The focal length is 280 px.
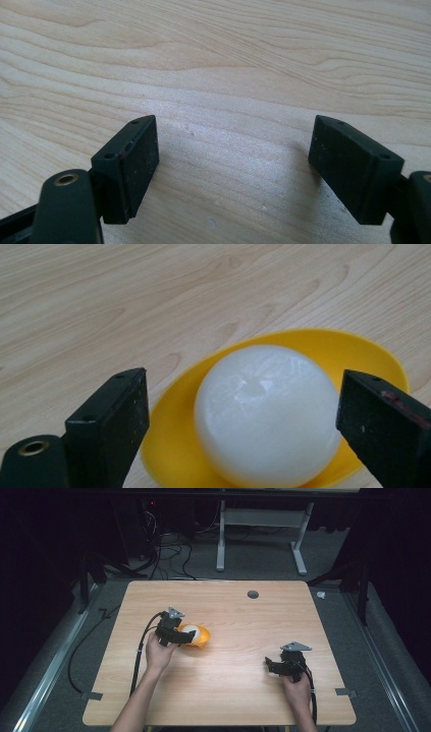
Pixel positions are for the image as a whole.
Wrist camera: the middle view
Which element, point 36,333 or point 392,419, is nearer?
point 392,419

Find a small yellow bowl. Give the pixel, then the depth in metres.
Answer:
[354, 351], 0.145 metres

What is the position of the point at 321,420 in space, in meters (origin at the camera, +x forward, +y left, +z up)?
(0.114, -0.043, -0.022)

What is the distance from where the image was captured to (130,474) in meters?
0.165

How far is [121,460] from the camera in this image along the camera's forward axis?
76 millimetres

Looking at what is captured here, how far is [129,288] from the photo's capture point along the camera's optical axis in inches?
9.41

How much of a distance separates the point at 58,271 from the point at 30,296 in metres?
0.033

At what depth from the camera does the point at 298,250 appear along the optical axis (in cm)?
25.7

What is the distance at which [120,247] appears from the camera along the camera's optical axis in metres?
0.265

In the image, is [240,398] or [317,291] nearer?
[240,398]

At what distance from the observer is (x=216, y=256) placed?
25.6 cm

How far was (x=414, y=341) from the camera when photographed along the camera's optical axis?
20.6cm

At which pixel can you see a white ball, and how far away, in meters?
(268, 415), 0.114 meters

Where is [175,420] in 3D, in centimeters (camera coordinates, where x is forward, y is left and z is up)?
(13.6, 2.0, -2.7)

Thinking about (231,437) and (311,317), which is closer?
(231,437)

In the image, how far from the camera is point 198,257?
0.838 ft

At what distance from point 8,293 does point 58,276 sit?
43 millimetres

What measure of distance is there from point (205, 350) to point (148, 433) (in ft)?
0.308

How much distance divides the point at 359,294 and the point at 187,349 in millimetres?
147
